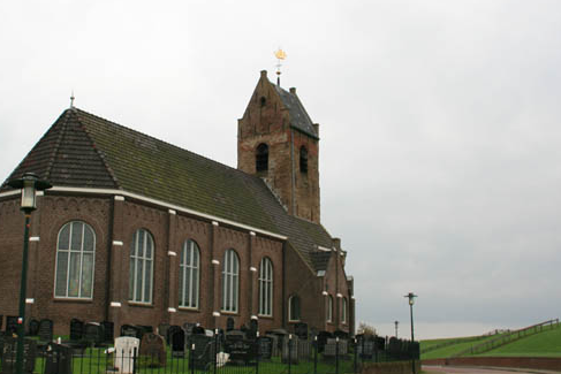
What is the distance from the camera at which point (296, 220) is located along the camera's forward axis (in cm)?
5363

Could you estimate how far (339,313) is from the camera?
4849 cm

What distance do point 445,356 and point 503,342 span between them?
24.1 feet

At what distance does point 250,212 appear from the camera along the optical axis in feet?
152

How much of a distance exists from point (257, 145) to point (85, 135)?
23.5 m

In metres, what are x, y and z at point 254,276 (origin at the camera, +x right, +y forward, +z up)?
(-1.72, 43.53, -5.79)

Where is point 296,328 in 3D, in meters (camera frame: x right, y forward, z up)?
(0.90, 38.55, -8.05)

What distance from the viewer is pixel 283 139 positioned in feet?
182

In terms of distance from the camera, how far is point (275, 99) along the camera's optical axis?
5655 centimetres

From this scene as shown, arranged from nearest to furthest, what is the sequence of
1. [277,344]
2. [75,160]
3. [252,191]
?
[277,344] < [75,160] < [252,191]

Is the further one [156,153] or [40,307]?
[156,153]

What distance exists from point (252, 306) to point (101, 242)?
44.7 feet

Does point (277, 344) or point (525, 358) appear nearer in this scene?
point (277, 344)

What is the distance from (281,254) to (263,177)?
10.0m

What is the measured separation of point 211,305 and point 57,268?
33.9 feet

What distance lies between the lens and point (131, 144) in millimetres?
39197

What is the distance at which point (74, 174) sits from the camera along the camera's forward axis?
33154mm

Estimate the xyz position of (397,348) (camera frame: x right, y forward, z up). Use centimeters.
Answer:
(604, 3547, -834)

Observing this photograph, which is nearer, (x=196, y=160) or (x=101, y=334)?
(x=101, y=334)

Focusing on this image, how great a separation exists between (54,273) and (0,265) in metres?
3.42

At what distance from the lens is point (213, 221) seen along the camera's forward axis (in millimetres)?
40402

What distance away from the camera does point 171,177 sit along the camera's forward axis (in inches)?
1567

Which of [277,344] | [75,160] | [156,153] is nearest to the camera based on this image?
[277,344]
